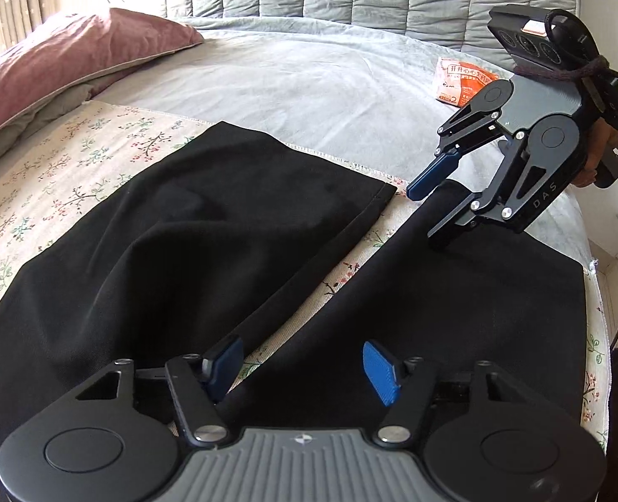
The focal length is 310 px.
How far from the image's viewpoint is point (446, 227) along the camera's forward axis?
0.190m

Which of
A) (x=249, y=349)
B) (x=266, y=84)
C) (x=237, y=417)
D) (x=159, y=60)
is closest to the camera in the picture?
(x=237, y=417)

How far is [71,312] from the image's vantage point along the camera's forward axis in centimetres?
15.8

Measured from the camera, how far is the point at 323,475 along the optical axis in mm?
45

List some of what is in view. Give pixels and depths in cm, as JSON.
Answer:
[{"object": "floral sheet", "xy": [62, 161], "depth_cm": 25.7}, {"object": "orange packet", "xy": [462, 84], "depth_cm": 41.4}, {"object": "black pants", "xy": [237, 237], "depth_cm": 19.0}]

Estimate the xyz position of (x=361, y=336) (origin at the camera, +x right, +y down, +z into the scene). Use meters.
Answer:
(0.028, 0.046, 0.160)

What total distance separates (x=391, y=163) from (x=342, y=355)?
0.187 metres

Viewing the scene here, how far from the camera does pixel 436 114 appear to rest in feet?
1.235

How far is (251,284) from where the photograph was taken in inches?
6.99

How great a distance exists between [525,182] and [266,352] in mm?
177

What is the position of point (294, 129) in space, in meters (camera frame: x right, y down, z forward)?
(-0.014, -0.124, 0.300)

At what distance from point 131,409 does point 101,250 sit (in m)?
0.178

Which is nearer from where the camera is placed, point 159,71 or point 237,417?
point 237,417

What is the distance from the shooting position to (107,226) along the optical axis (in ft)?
0.667

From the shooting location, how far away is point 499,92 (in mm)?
189

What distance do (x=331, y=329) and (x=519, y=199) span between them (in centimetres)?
13.1

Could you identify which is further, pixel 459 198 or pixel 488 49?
pixel 488 49

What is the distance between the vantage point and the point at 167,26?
0.553 meters
